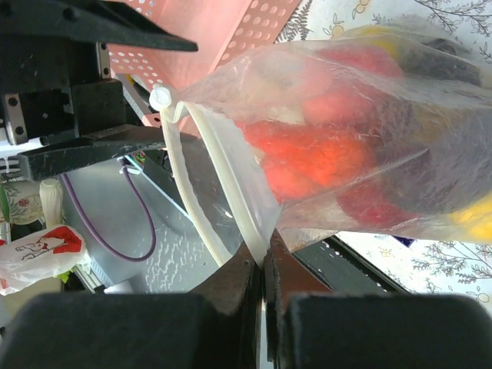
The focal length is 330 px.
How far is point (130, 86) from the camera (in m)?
0.513
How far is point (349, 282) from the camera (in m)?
0.392
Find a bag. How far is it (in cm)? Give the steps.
Position in the image: (41, 255)
Opposite edges: (27, 236), (43, 278)
Size in pixels = √((43 - 27)² + (278 - 236)²) = 45 px
Actual size ≈ 10.5 cm
Distance = focal length · actual size / size in pixels = 330 · 10.5 / 45 = 77.0 cm
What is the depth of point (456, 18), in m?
0.277
